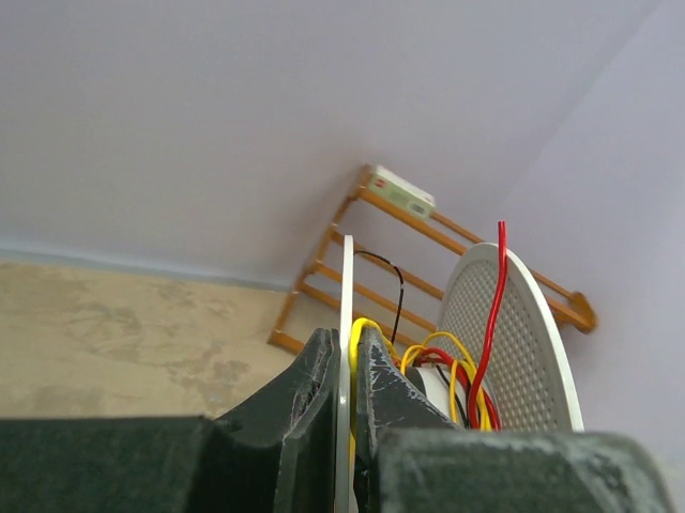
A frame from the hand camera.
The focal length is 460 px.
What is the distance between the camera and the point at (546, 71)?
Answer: Looks like 81cm.
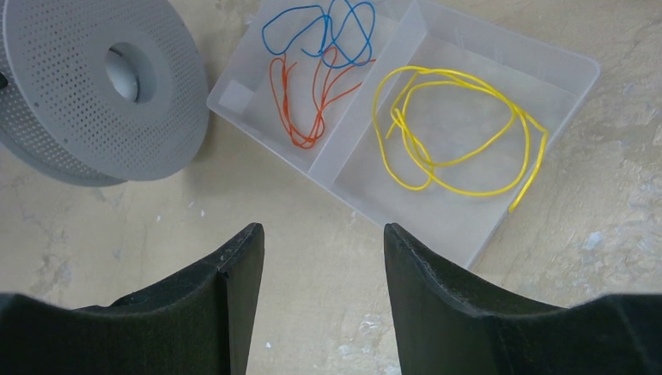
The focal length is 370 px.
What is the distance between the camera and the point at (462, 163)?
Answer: Looks like 32cm.
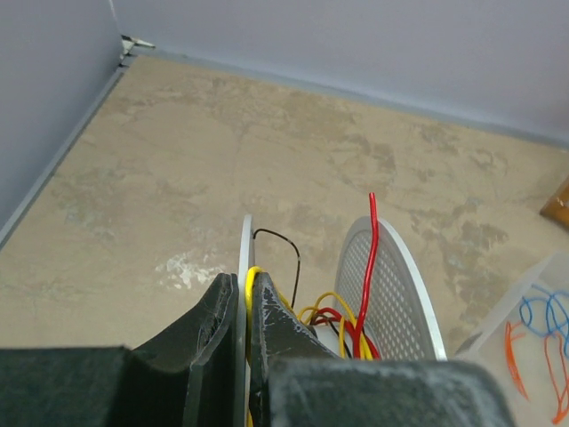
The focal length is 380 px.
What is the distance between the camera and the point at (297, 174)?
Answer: Looks like 53cm.
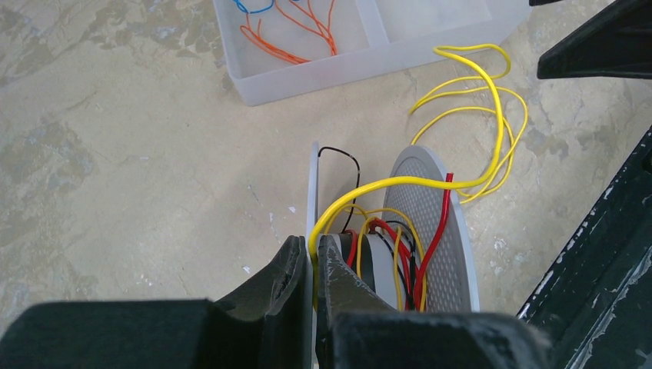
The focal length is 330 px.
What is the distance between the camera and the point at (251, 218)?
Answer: Looks like 32cm.
